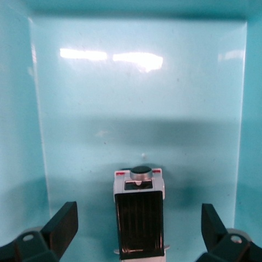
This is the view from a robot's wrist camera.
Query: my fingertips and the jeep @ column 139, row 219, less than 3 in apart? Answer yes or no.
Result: yes
